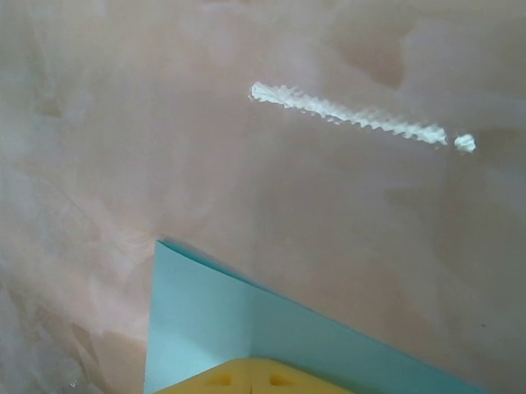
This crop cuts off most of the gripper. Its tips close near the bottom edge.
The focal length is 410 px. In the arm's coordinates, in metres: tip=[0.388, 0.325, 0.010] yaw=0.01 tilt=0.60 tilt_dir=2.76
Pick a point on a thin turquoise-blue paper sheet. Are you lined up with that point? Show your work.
Thin turquoise-blue paper sheet: at (212, 318)
Where the gripper would land if it went straight down: (255, 377)
Gap right in the image ≈ -0.011 m
Gap up in the image ≈ 0.012 m
Image right, in the arm's axes = (cos(yaw), sin(yaw)) = (cos(0.01), sin(0.01)) = (1.000, 0.010)
Image up, in the arm's axes = (-sin(yaw), cos(yaw)) = (-0.010, 1.000)
Move = gap right * image right + gap up * image up = -0.011 * (1.000, 0.010) + 0.012 * (-0.010, 1.000) = (-0.011, 0.012) m
New position = tip + move = (0.388, 0.325) + (-0.011, 0.012) = (0.377, 0.337) m
Length of the move = sqrt((-0.011)^2 + 0.012^2) = 0.016 m
Lined up (within 0.02 m)? 0.016 < 0.02, so yes
